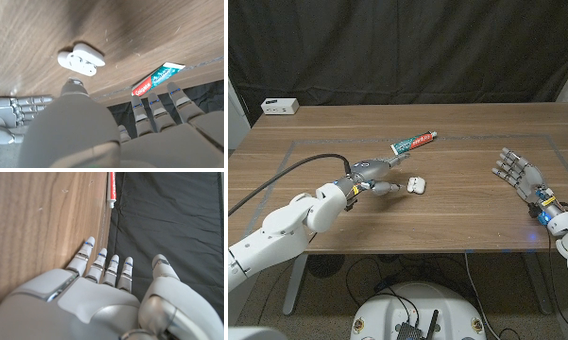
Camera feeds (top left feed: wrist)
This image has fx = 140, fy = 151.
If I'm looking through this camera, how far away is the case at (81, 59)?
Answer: Maybe 20.4 cm.
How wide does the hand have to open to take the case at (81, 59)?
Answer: 4.7 cm
